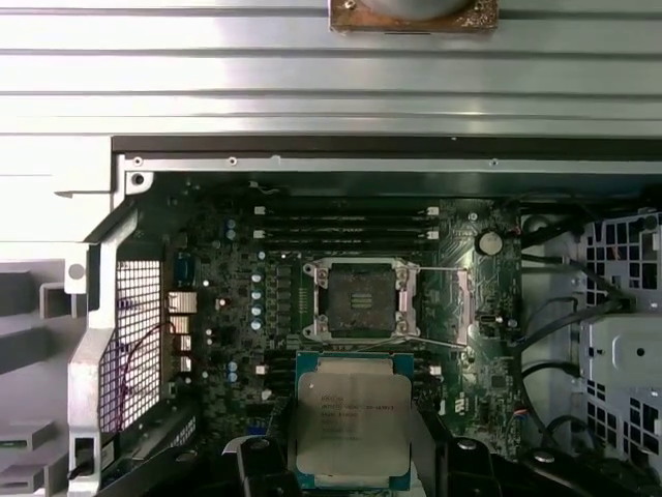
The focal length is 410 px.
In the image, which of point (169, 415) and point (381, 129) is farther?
point (381, 129)

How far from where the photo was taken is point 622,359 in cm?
28.1

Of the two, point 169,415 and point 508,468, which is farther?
point 169,415

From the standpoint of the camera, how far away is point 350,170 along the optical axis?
21.4cm

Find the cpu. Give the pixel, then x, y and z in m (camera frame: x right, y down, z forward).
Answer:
(354, 419), at (0.009, 0.062, 0.153)

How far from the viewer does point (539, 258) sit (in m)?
0.378

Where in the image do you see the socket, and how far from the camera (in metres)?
(359, 298), 0.361 metres

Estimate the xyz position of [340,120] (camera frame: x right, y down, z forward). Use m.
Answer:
(0.010, -0.126, 0.387)

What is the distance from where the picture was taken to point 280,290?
0.359 metres

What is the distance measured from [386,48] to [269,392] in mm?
335

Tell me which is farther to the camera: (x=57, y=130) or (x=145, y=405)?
(x=57, y=130)

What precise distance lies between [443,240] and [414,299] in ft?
0.192

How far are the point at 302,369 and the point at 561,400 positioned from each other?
328 mm

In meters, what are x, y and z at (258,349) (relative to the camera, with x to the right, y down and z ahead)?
(-0.063, 0.084, 0.362)

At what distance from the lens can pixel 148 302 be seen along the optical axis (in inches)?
11.95

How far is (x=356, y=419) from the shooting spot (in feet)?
0.501

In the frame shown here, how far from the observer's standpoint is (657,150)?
0.214 meters

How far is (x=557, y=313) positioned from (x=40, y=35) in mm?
551

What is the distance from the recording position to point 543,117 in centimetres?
38.6
